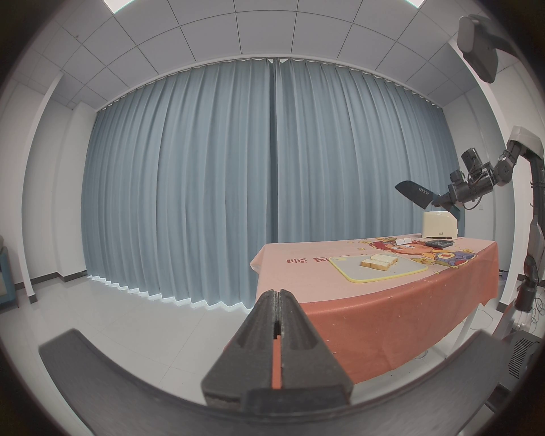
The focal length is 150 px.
[INFO] point (x=173, y=209) camera distance (meters): 1.29
[INFO] point (x=154, y=185) distance to camera (meters): 1.27
[INFO] sensor-to-point (x=320, y=236) distance (meters): 1.30
[INFO] lens-to-point (x=383, y=98) distance (meters): 1.27
[INFO] camera-to-point (x=293, y=233) distance (meters): 1.30
[INFO] point (x=259, y=146) ↔ point (x=293, y=233) distance (meters): 0.86
[INFO] sensor-to-point (x=196, y=134) distance (meters): 1.30
[INFO] dist point (x=320, y=236) to point (x=196, y=134) (meters): 1.60
